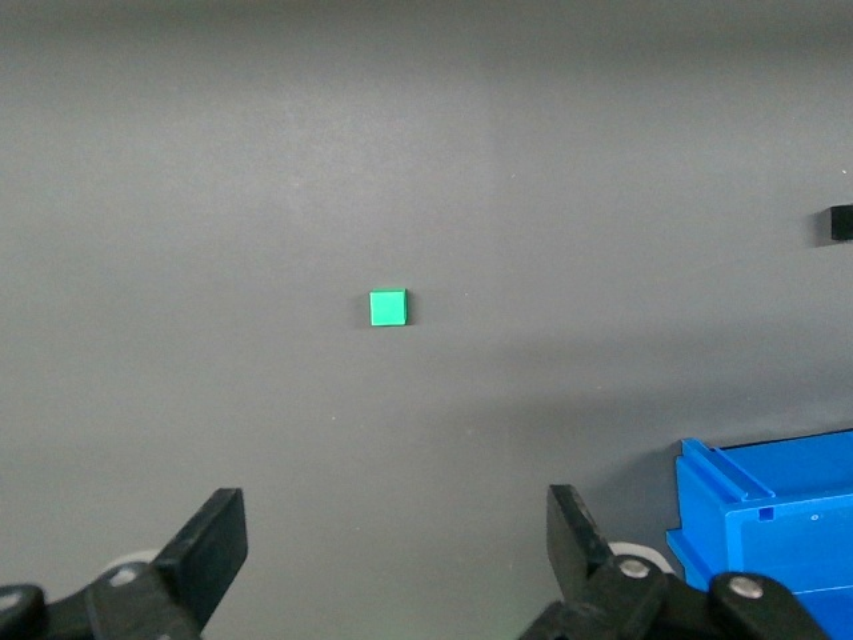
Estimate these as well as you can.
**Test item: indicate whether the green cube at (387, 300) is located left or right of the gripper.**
Left

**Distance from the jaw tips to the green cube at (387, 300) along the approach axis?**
40.6 centimetres

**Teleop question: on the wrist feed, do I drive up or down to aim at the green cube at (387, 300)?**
Up

